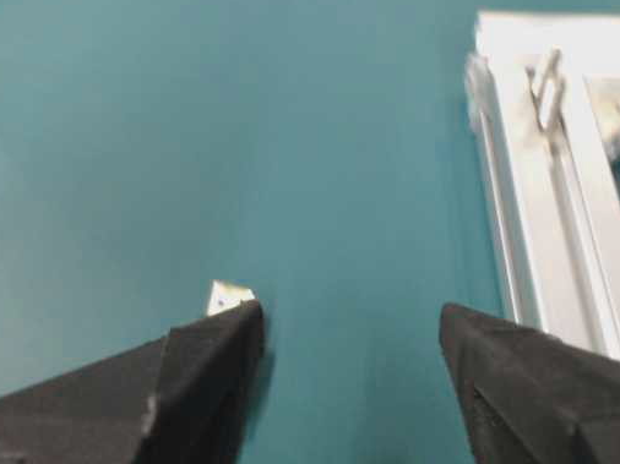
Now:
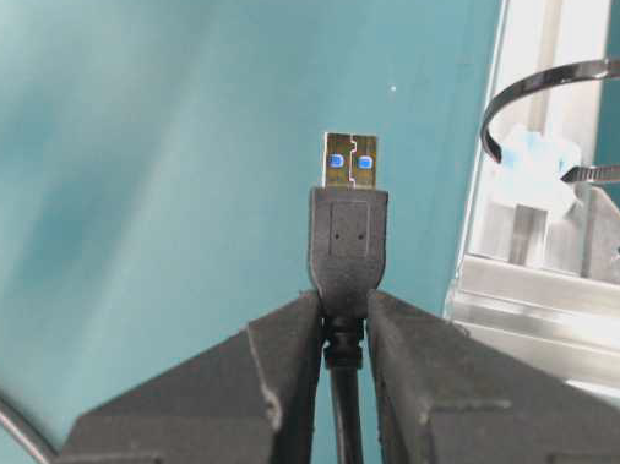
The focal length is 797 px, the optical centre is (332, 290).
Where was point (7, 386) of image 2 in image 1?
out of view
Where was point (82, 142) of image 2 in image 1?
out of view
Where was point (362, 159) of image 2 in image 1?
moved
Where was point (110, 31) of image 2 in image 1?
out of view
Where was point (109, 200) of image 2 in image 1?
out of view
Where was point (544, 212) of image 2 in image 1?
out of view
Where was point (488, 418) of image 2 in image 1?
on the gripper
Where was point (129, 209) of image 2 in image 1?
out of view
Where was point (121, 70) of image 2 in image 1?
out of view
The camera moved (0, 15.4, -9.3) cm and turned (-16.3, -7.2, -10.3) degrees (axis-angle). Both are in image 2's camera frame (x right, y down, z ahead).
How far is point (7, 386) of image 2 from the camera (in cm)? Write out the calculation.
Match in image 1: out of view, so can't triangulate
Depth by eye ≈ 22.2 cm
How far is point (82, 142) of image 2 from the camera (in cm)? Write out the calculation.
Match in image 1: out of view, so can't triangulate
Depth by eye ≈ 24.9 cm
